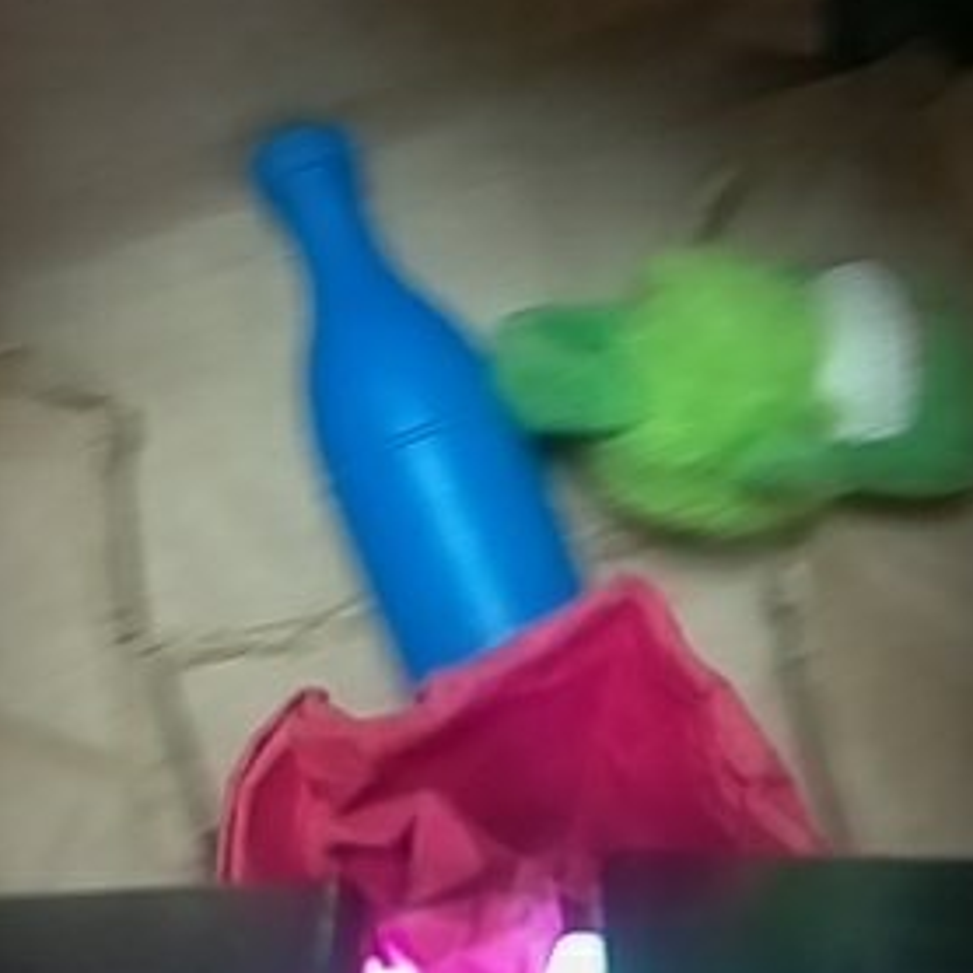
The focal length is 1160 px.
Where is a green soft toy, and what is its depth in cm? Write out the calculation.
Location: (750, 393)
Edge pixels: (716, 248), (773, 530)
Apparent size = √((773 − 716)² + (530 − 248)²) = 288 px
True size ≈ 4.3 cm
Depth = focal length × true size / apparent size = 1160 × 4.3 / 288 = 17.3 cm
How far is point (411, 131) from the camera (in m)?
0.198
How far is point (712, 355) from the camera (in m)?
0.165
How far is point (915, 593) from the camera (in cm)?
19.2
